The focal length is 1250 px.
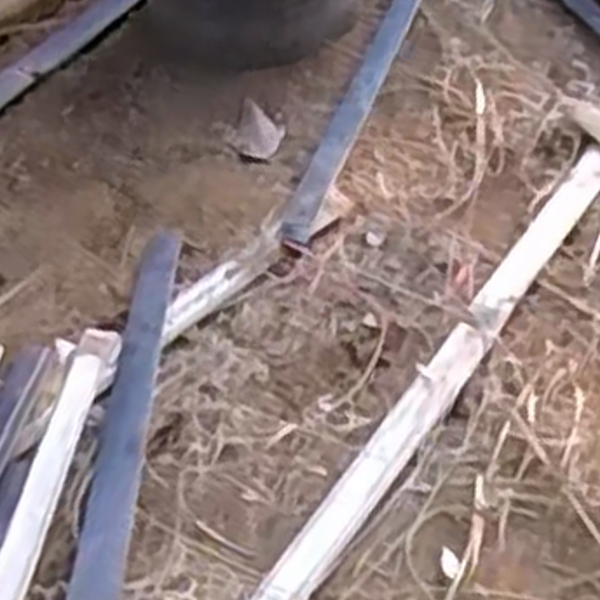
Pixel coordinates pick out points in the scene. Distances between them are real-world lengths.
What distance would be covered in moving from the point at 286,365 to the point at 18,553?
11.17 inches

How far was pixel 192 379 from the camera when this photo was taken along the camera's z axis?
103.5cm

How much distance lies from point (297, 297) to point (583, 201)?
28.6cm

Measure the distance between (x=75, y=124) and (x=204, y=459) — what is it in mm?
485

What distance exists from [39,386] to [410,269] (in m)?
0.340

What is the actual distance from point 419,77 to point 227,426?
50.3cm

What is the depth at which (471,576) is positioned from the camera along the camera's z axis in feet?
2.854

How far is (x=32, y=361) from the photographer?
3.466 ft

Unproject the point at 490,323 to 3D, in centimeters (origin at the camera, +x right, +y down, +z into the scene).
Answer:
(16.0, 1.9, 105.4)

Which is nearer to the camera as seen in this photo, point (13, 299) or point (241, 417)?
point (241, 417)

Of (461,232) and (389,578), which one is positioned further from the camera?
(461,232)

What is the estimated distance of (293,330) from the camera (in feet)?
3.535

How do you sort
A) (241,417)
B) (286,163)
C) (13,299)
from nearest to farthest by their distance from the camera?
1. (241,417)
2. (13,299)
3. (286,163)

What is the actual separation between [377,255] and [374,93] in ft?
0.798

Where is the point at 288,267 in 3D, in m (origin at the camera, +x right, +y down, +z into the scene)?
(-0.010, -0.029, 1.130)

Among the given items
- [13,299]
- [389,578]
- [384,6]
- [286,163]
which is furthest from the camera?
[384,6]

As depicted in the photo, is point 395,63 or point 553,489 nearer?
point 553,489

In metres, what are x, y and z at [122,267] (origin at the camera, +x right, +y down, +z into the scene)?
(-0.167, -0.031, 1.175)

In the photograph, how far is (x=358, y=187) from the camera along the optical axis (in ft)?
3.926

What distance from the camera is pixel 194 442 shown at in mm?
986

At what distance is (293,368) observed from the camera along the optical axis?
104.5cm

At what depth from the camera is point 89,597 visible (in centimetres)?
86.7

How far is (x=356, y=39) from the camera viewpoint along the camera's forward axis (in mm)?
1385
